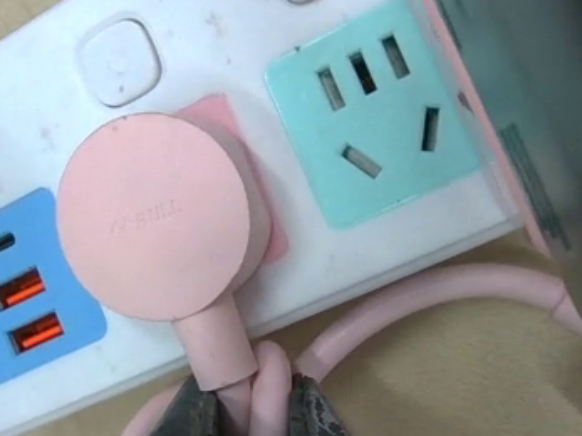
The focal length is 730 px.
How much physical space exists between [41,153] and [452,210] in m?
0.08

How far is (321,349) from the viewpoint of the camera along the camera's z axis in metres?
0.15

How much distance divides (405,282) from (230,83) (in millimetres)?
53

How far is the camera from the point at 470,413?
0.16 m

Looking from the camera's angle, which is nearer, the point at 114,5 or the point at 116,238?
the point at 116,238

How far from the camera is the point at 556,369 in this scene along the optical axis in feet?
0.52

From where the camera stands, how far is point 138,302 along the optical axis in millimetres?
123

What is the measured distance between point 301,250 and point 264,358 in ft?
0.07

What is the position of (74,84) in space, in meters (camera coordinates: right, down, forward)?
(-0.044, -0.027, 0.150)

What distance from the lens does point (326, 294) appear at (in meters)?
0.14

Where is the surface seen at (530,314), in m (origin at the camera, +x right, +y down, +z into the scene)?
(0.052, 0.021, 0.159)

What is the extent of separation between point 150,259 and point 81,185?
0.058 feet

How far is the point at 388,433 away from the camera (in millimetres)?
170

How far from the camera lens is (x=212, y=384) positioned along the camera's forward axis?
4.91 inches

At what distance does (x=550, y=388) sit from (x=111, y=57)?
0.12 m

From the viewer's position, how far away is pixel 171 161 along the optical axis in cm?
12.2

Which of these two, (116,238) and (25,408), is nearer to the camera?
(116,238)

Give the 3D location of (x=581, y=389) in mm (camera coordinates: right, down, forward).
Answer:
(63, 37, 157)

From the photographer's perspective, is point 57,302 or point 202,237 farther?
point 57,302

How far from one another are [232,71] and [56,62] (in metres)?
0.04

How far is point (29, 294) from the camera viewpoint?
15.4 centimetres
